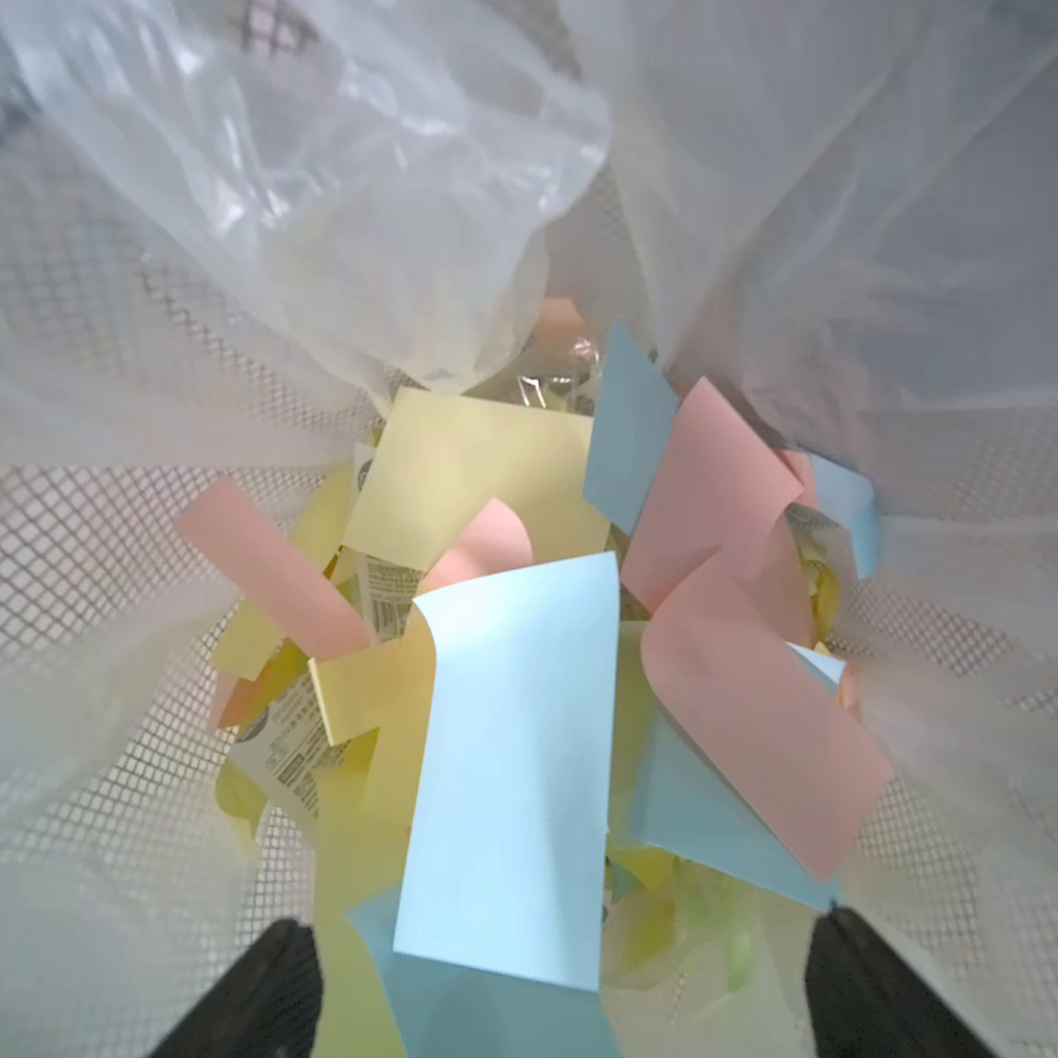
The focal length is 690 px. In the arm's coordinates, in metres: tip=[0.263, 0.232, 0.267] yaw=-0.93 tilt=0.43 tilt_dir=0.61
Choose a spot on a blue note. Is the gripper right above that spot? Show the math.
Blue note: at (637, 398)
Where the gripper would land: (557, 834)
Offset right in the picture ≈ 0.023 m
Offset up in the picture ≈ 0.090 m
Picture right, in the arm's axes = (cos(yaw), sin(yaw)) = (cos(-0.93), sin(-0.93)) = (0.598, -0.802)
Picture up, in the arm's axes = (-sin(yaw), cos(yaw)) = (0.802, 0.598)
Move = offset right * picture right + offset up * picture up = 0.023 * (0.598, -0.802) + 0.090 * (0.802, 0.598) = (0.086, 0.035) m
New position = tip + move = (0.263, 0.232) + (0.086, 0.035) = (0.349, 0.267) m
Distance to move = sqrt(0.086^2 + 0.035^2) = 0.093 m
Lined up (within 0.02 m)? 0.093 >= 0.02, so no
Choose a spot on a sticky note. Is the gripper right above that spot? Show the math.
Sticky note: at (507, 846)
Where the gripper would land: (557, 834)
Offset right in the picture ≈ -0.010 m
Offset up in the picture ≈ -0.005 m
Picture right, in the arm's axes = (cos(yaw), sin(yaw)) = (cos(-0.93), sin(-0.93)) = (0.598, -0.802)
Picture up, in the arm's axes = (-sin(yaw), cos(yaw)) = (0.802, 0.598)
Move = offset right * picture right + offset up * picture up = -0.010 * (0.598, -0.802) + (-0.005) * (0.802, 0.598) = (-0.010, 0.005) m
New position = tip + move = (0.263, 0.232) + (-0.010, 0.005) = (0.253, 0.237) m
Distance to move = sqrt((-0.010)^2 + 0.005^2) = 0.011 m
Lined up (within 0.02 m)? 0.011 < 0.02, so yes
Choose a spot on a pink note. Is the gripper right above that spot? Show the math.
Pink note: at (739, 692)
Where the gripper would land: (557, 834)
Offset right in the picture ≈ 0.052 m
Offset up in the picture ≈ 0.014 m
Picture right, in the arm's axes = (cos(yaw), sin(yaw)) = (cos(-0.93), sin(-0.93)) = (0.598, -0.802)
Picture up, in the arm's axes = (-sin(yaw), cos(yaw)) = (0.802, 0.598)
Move = offset right * picture right + offset up * picture up = 0.052 * (0.598, -0.802) + 0.014 * (0.802, 0.598) = (0.042, -0.033) m
New position = tip + move = (0.263, 0.232) + (0.042, -0.033) = (0.305, 0.199) m
Distance to move = sqrt(0.042^2 + (-0.033)^2) = 0.053 m
Lined up (within 0.02 m)? 0.053 >= 0.02, so no
